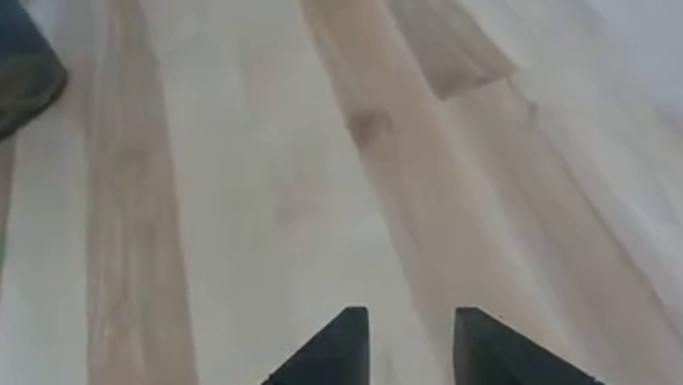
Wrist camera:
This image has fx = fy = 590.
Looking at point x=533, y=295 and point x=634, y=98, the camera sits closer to point x=533, y=295.
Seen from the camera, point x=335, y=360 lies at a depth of 7.9 cm.
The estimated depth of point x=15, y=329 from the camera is 25.8 cm.
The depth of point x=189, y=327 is 23.6 cm.
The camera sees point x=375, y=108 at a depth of 28.2 cm.
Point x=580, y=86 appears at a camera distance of 25.8 cm.
